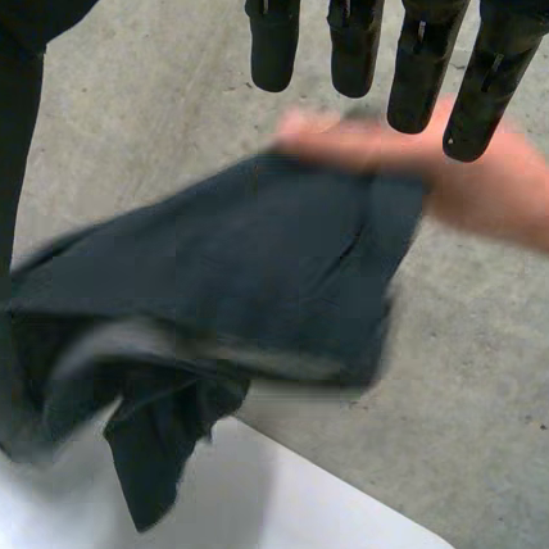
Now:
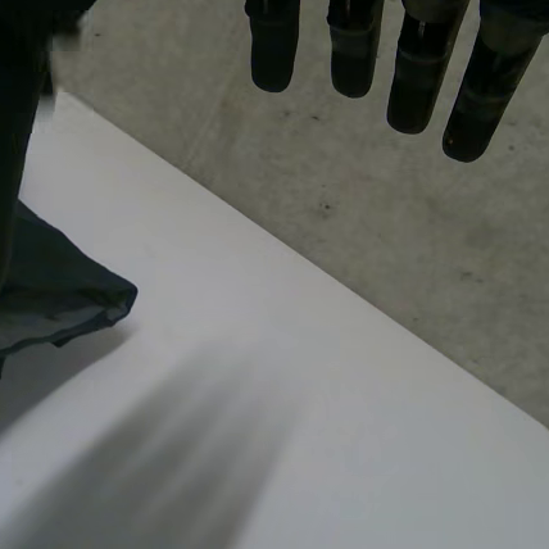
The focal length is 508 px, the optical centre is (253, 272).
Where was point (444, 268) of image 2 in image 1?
[332, 399]
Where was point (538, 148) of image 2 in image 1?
[394, 290]
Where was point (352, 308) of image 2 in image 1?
[252, 448]
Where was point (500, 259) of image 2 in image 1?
[379, 387]
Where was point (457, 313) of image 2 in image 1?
[350, 440]
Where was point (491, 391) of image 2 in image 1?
[391, 511]
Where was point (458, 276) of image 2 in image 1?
[346, 405]
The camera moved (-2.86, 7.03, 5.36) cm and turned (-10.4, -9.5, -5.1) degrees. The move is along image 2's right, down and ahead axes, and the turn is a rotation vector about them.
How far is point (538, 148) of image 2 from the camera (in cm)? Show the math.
In image 1: (394, 290)
Lens distortion: small
With the camera's turn undone = (394, 290) rotated by (10.4, 9.5, 5.1) degrees = (494, 213)
Parallax in y = 213 − 148 = 65 px
Pixels from centre = 213 − 272 = -59 px
Depth = (focal length × move down − pixels from centre × move ahead) ÷ parallax = (508 × 7.03 − (-59) × 5.36) ÷ 65 = (3571.24 − (-316.24)) ÷ 65 = 3887.48 ÷ 65 = 59.8 cm
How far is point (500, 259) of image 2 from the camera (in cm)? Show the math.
In image 1: (379, 387)
Lens distortion: small
With the camera's turn undone = (379, 387) rotated by (10.4, 9.5, 5.1) degrees = (461, 311)
Parallax in y = 311 − 259 = 52 px
Pixels from centre = 311 − 272 = 39 px
Depth = (focal length × move down − pixels from centre × move ahead) ÷ parallax = (508 × 7.03 − 39 × 5.36) ÷ 52 = (3571.24 − 209.04) ÷ 52 = 3362.2 ÷ 52 = 64.7 cm
